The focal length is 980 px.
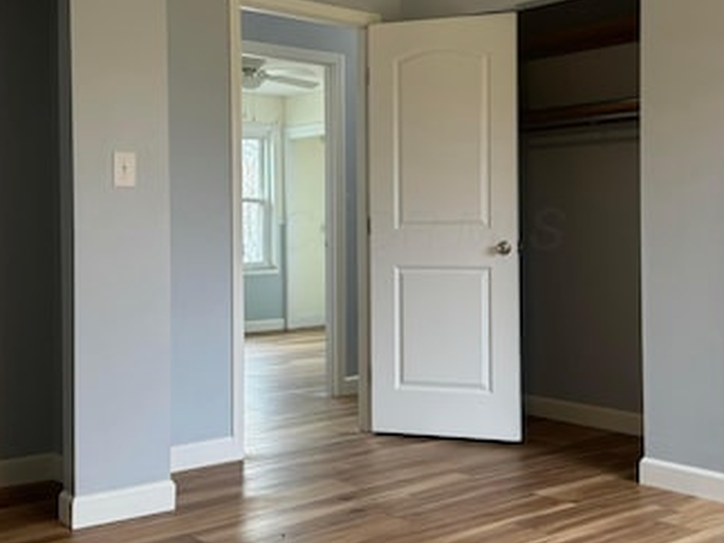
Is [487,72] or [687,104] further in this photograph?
[487,72]

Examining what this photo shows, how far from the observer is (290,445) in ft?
15.5

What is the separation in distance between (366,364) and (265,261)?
18.0 ft

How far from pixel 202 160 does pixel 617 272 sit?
215 cm

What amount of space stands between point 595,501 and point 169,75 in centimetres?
244

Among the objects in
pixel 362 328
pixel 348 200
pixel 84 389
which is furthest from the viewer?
pixel 348 200

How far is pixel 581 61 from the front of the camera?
16.7ft

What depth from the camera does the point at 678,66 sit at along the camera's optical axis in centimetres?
371

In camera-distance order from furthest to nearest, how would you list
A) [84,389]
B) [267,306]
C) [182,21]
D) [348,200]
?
[267,306], [348,200], [182,21], [84,389]

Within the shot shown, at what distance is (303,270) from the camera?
34.3ft

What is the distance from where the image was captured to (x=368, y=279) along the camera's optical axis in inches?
194

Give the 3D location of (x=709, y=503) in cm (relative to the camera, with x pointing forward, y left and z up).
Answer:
(359, -129, -86)

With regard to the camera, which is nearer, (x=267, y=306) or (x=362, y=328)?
(x=362, y=328)

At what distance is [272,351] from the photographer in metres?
8.48

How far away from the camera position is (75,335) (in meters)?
3.44

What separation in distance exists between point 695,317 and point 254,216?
7.23m

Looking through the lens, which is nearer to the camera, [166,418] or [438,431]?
[166,418]

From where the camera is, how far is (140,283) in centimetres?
356

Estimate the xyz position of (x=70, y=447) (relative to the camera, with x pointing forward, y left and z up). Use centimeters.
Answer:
(347, 100, -60)

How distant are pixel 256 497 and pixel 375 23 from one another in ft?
7.87

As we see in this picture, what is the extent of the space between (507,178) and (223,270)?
1389 mm

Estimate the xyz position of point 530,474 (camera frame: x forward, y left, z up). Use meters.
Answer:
(4.09, -0.71, -0.85)

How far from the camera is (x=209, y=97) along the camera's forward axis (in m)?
4.28
